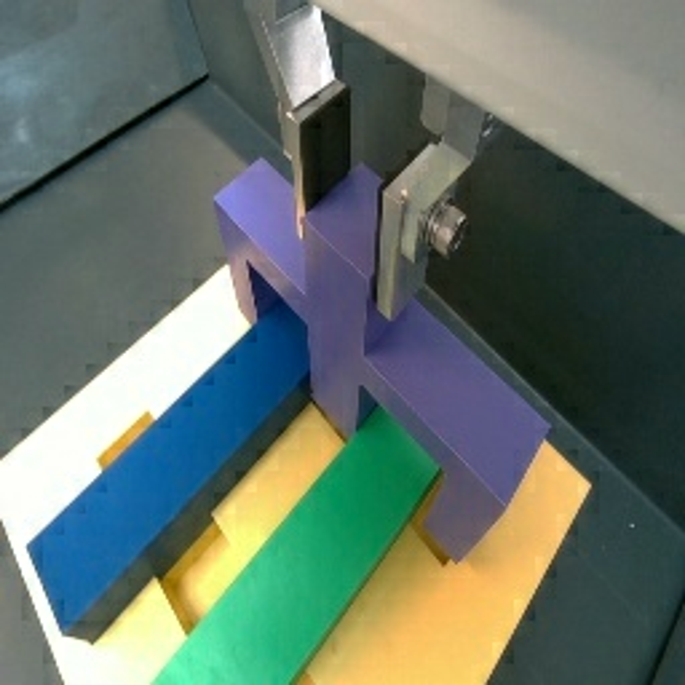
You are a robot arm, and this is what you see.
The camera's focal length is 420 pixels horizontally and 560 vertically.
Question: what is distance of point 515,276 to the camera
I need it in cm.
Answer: Relative to the camera, point 515,276 sits at a depth of 28.3 centimetres.

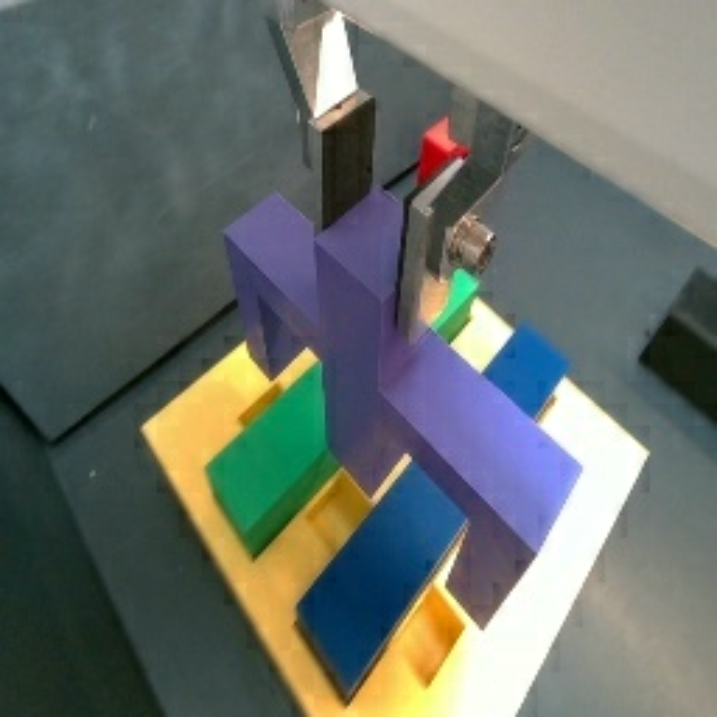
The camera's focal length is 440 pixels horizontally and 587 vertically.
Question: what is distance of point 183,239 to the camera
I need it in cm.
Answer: Relative to the camera, point 183,239 sits at a depth of 36.0 centimetres.

